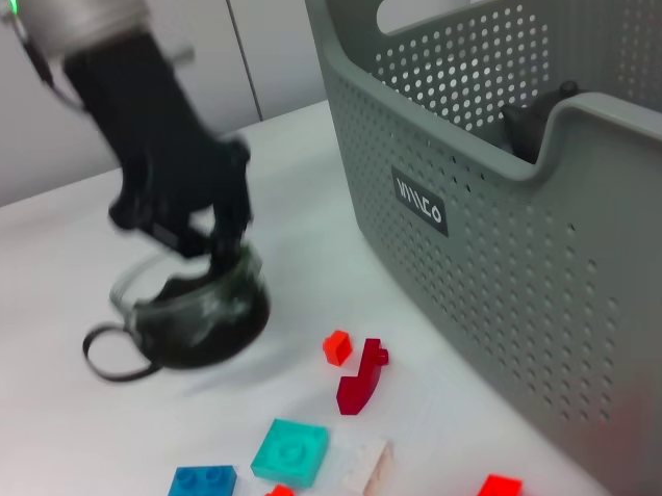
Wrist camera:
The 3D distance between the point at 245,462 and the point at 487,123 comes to 338 mm.
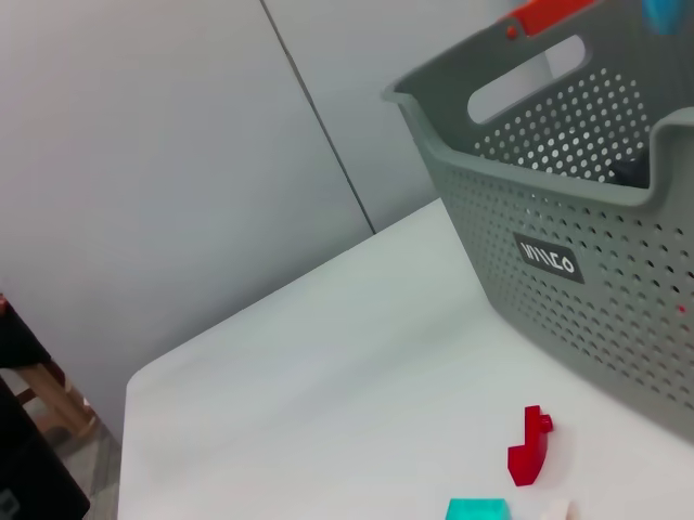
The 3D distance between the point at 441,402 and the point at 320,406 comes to 109 mm.
